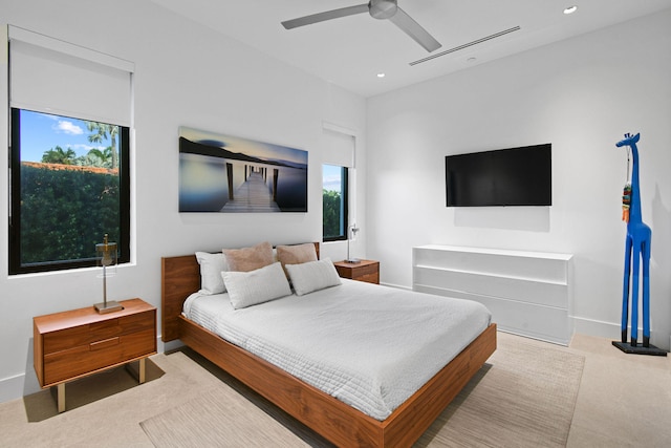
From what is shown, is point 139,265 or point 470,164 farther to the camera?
point 470,164

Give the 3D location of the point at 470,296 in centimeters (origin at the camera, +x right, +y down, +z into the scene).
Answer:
(155, 83, 392)

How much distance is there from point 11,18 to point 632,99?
508 cm

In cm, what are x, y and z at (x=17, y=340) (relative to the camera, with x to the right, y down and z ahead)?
(-217, 79, 233)

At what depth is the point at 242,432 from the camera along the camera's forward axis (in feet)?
6.43

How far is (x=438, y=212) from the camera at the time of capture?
4.62 m

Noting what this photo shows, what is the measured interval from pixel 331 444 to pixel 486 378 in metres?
1.38

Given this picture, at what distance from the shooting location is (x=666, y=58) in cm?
309

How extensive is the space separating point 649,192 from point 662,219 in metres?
0.27

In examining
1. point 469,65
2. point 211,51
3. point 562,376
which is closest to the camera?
point 562,376

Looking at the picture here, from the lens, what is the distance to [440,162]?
181 inches

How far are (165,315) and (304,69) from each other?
3.20 meters

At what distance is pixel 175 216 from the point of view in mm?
3115

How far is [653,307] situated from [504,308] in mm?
1245

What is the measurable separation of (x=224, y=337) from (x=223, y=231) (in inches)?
50.7

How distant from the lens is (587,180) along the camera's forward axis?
11.5 feet

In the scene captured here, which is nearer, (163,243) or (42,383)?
(42,383)

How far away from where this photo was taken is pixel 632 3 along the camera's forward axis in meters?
2.98

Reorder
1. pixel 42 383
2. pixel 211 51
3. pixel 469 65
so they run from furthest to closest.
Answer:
1. pixel 469 65
2. pixel 211 51
3. pixel 42 383

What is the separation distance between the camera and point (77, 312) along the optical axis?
2.47 m

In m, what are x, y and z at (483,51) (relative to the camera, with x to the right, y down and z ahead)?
(1.67, -1.94, 3.85)

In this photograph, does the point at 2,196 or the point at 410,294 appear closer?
the point at 2,196

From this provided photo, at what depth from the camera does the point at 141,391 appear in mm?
2402
